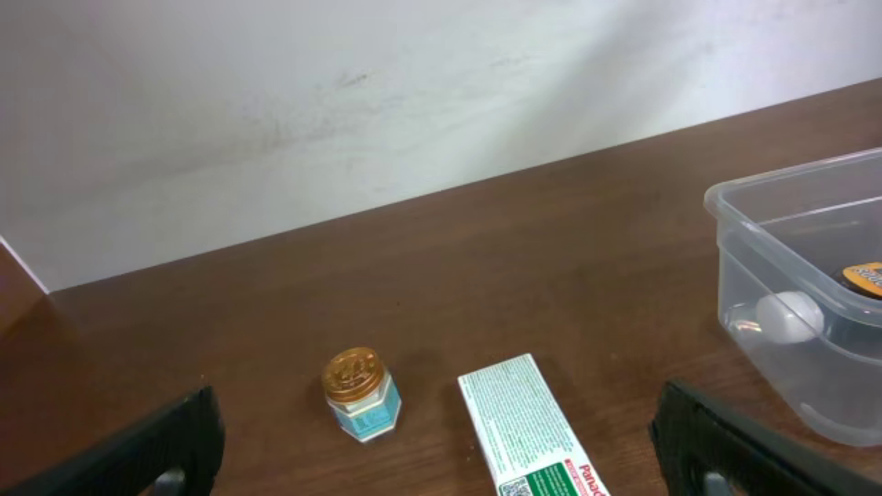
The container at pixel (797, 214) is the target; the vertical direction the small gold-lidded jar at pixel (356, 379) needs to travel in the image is up.
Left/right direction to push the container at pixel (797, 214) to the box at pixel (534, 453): left.
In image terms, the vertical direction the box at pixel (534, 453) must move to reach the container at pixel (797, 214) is up.
